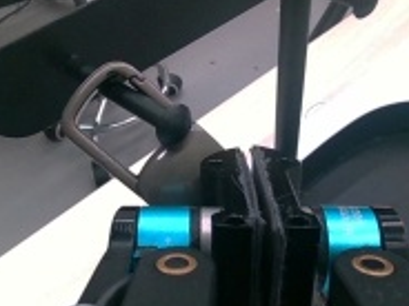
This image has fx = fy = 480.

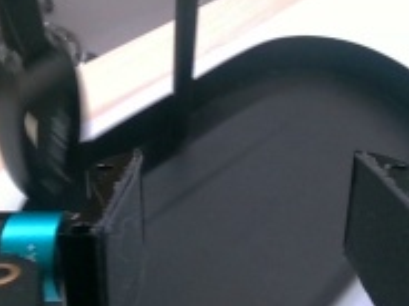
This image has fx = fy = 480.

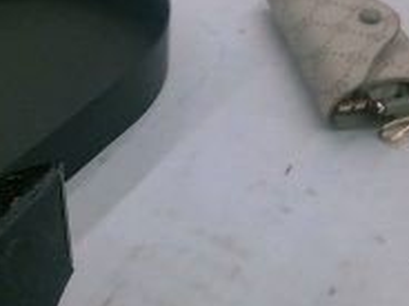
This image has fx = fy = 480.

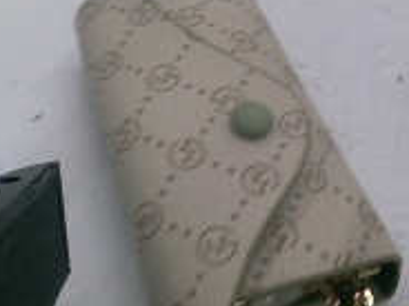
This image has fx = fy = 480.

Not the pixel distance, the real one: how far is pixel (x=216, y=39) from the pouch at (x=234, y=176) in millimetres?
49 millimeters
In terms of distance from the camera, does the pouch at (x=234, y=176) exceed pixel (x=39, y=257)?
Yes
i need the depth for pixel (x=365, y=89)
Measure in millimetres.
172 millimeters
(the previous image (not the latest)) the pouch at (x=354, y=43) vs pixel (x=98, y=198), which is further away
The pouch at (x=354, y=43)
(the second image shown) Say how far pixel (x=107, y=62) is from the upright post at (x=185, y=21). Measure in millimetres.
167 millimeters
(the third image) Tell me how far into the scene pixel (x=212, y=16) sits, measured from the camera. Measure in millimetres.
283 millimeters
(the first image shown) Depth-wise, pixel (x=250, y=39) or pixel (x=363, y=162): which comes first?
Pixel (x=363, y=162)
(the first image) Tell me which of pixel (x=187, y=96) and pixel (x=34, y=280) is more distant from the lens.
Pixel (x=187, y=96)
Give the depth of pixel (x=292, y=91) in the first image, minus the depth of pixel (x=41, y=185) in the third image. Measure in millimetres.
125 millimeters
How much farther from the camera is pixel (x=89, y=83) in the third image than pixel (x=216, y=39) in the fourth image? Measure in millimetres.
97 millimeters
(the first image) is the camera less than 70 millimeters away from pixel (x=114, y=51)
No
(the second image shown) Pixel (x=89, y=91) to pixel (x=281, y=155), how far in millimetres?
157 millimeters
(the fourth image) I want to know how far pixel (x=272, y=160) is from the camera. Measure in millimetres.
111 millimeters
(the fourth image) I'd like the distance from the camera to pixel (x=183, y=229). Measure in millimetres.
103 millimeters
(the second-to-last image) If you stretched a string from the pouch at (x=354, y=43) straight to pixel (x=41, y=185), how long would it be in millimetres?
176 millimeters
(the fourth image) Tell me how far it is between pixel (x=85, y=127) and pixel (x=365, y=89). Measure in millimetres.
97 millimeters
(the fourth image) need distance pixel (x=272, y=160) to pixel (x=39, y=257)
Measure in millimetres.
55 millimeters
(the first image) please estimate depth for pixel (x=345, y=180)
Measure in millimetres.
319 millimeters
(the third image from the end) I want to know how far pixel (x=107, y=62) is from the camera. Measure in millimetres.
404 millimeters
